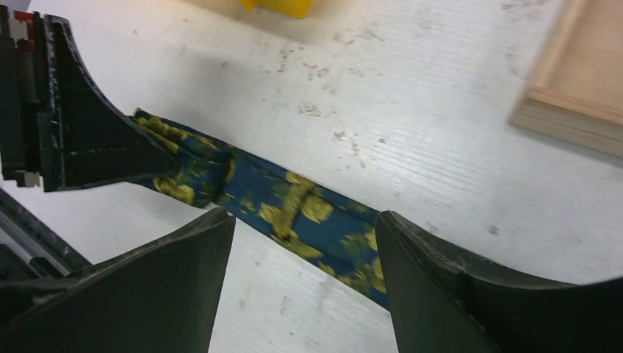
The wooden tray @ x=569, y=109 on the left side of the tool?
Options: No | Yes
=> No
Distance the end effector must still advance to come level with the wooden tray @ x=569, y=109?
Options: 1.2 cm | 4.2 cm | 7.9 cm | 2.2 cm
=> 4.2 cm
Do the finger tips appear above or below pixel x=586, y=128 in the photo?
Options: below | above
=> below
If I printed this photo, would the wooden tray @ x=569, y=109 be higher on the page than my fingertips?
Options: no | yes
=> yes
